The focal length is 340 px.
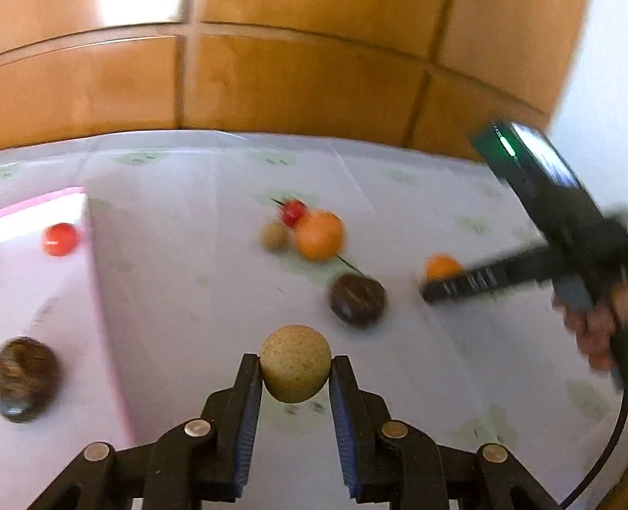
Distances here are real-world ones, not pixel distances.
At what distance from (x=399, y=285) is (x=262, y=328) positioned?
0.406ft

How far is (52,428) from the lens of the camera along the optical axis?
117 millimetres

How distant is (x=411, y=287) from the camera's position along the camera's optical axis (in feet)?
0.903

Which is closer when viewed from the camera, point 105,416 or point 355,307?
point 105,416

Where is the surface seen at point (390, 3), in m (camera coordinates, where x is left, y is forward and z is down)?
(-0.121, 0.389, -0.380)

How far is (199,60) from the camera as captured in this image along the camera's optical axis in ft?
1.295

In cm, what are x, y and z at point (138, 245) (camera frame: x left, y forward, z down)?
(13.9, 24.1, -0.9)

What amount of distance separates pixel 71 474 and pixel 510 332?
31.4cm

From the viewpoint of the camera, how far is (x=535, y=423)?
185 mm

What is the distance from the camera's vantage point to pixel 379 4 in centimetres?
38.9

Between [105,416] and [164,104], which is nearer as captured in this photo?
[105,416]

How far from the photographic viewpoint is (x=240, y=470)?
6.8 centimetres

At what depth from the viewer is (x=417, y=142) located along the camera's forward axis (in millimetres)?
568

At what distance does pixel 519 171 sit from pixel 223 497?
0.195m

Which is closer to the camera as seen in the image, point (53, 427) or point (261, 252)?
point (53, 427)

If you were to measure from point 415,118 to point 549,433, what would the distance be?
0.513 metres

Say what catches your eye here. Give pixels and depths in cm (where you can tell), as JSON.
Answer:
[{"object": "tan round fruit", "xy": [294, 378], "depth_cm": 10.6}, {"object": "black cable", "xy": [602, 461]}, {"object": "dark brown fruit", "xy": [23, 378], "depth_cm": 11.1}, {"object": "pink-rimmed tray", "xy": [6, 215]}]

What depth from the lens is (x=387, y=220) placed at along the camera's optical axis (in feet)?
1.143
